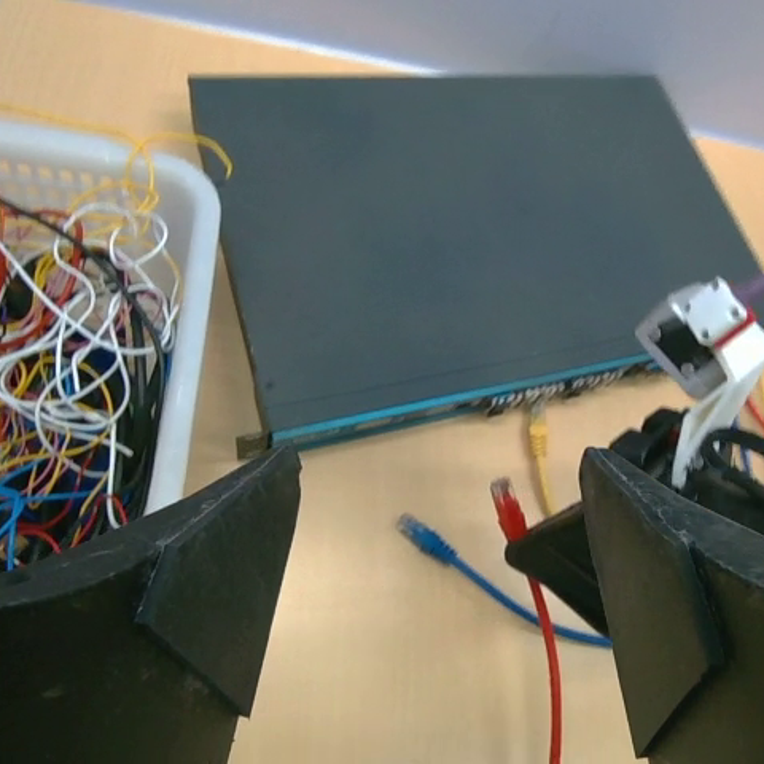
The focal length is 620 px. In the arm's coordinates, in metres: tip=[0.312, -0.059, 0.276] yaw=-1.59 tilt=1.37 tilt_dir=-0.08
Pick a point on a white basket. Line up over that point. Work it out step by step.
White basket: at (40, 166)
Where the gripper would land: (335, 607)
Error right in the picture ≈ -0.184 m
Error up in the picture ≈ 0.206 m
Picture right, in the arm's axes = (cos(yaw), sin(yaw)) = (cos(-1.59), sin(-1.59)) = (-0.019, -1.000)
Picture up, in the arm's axes = (-sin(yaw), cos(yaw)) = (1.000, -0.019)
Move = error right * picture right + error up * picture up = -0.184 * (-0.019, -1.000) + 0.206 * (1.000, -0.019) = (0.209, 0.180) m
Goal = tip + move = (0.312, -0.059) + (0.209, 0.180) = (0.521, 0.121) m
Length of the move = sqrt(0.209^2 + 0.180^2) = 0.276 m
Already lined up (within 0.02 m)? 0.276 >= 0.02, so no
